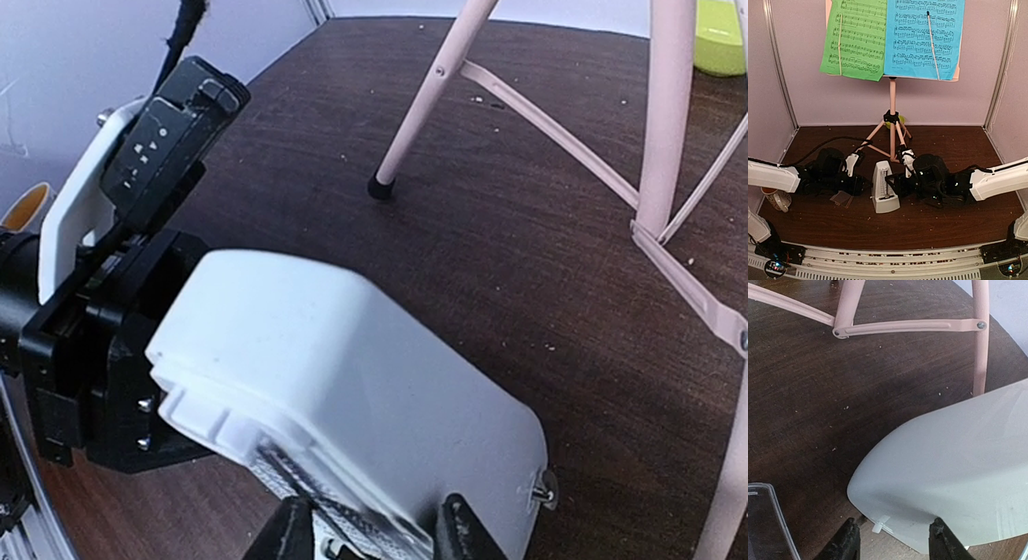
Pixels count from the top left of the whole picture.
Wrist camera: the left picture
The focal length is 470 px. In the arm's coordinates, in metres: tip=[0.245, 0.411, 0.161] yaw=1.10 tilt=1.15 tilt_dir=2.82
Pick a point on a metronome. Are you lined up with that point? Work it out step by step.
Metronome: pixel (359, 393)
Where the gripper would land if lowered vertically: (373, 515)
Offset right in the picture ≈ 0.008 m (measured parallel to the ground, though from here the point appears left of the landing spot)
Offset up in the picture ≈ 0.017 m
Picture right, in the arm's axes = (cos(yaw), sin(yaw)) = (cos(1.10), sin(1.10)) = (0.454, 0.891)
Picture up, in the arm's axes = (-sin(yaw), cos(yaw)) = (-0.891, 0.454)
Move = offset right * picture right + offset up * picture up = 0.008 * (0.454, 0.891) + 0.017 * (-0.891, 0.454) = (-0.012, 0.015) m
Target = tip + move = (0.245, 0.411) + (-0.012, 0.015) = (0.233, 0.426) m
Length of the move = sqrt((-0.012)^2 + 0.015^2) = 0.019 m
Lined up (within 0.02 m)? 0.019 < 0.02, so yes
